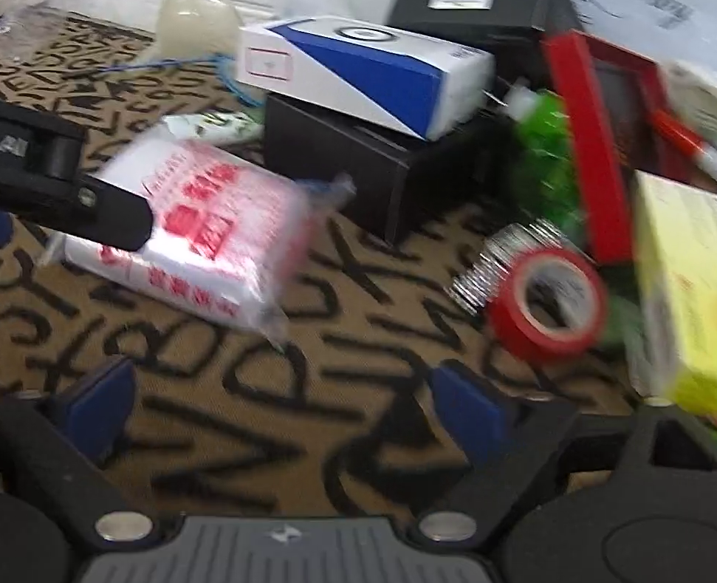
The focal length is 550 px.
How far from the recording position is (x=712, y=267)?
0.183 meters

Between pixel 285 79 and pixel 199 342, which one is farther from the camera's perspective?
pixel 285 79

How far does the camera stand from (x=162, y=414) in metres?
0.182

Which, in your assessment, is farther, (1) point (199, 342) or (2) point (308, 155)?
(2) point (308, 155)

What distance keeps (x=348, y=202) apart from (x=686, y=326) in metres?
0.167

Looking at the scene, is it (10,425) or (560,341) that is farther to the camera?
(560,341)

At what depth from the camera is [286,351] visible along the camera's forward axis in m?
0.210

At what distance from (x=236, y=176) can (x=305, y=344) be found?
0.079 m

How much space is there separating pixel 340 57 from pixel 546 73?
4.67 inches

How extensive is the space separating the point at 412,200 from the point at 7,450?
0.689 ft

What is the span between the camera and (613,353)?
0.732 ft

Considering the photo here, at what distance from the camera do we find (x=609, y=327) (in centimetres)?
22.2

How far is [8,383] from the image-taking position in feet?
0.581

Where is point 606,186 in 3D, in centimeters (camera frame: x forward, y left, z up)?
(21.8, -10.8, 4.2)

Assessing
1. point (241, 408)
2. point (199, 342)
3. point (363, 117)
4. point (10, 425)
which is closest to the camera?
point (10, 425)

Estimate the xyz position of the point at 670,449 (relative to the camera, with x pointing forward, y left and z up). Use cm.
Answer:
(8.3, -5.5, -2.9)

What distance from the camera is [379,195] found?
25.1cm

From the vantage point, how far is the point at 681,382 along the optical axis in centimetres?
15.2

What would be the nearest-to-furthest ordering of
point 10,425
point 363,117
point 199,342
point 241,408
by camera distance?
point 10,425 < point 241,408 < point 199,342 < point 363,117

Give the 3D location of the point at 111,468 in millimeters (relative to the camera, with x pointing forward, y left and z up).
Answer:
(162, 79, -60)

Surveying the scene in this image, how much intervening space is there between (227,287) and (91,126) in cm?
20.4

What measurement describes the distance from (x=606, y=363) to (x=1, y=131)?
0.754 feet

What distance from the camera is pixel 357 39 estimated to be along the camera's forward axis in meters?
0.257
